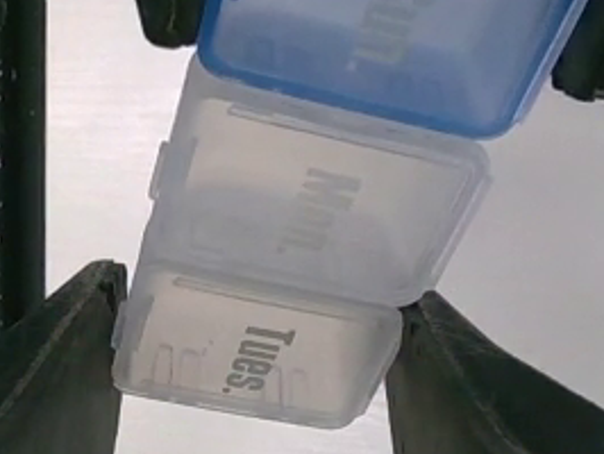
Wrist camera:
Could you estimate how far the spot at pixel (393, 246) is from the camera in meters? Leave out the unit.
0.123
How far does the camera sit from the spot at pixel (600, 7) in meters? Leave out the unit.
0.095
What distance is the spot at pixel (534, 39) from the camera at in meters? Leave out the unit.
0.102
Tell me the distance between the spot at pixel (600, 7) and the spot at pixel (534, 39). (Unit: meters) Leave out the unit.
0.009
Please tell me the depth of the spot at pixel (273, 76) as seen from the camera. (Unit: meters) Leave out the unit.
0.106
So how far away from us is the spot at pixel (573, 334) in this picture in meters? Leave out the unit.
0.340
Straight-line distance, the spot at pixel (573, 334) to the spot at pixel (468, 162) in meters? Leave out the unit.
0.243
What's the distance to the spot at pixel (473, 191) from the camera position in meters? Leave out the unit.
0.119
